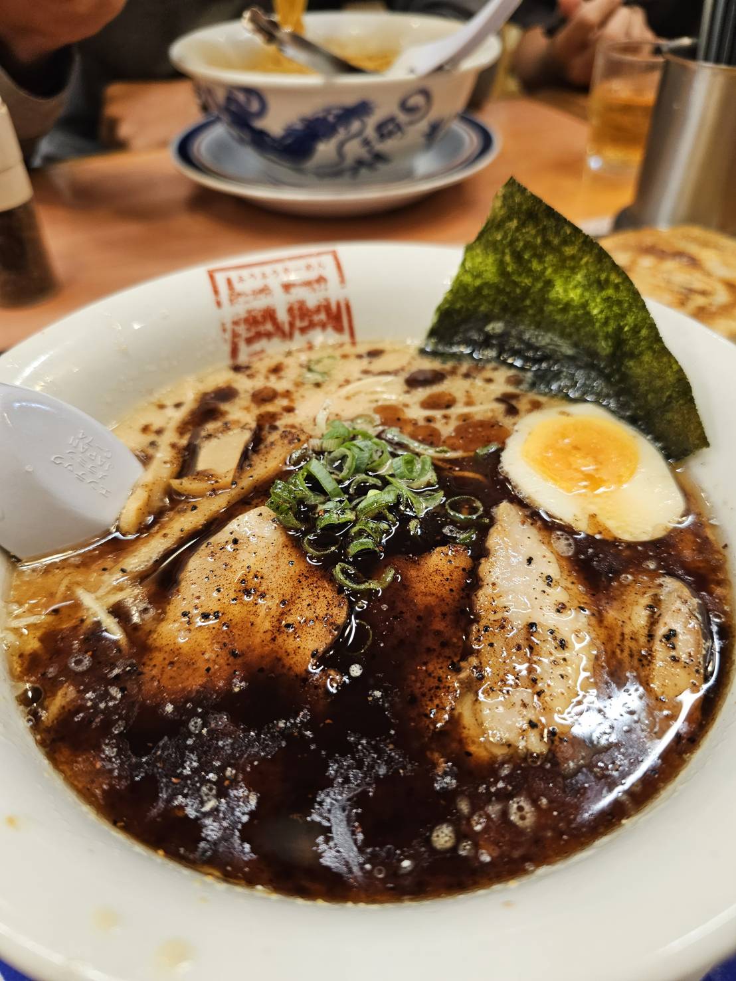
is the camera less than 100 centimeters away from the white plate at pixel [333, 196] Yes.
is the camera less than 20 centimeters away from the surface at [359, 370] No.
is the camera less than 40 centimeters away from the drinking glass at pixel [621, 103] No.
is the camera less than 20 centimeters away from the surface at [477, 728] No.
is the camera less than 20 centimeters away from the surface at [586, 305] No.
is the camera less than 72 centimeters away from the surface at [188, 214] Yes.
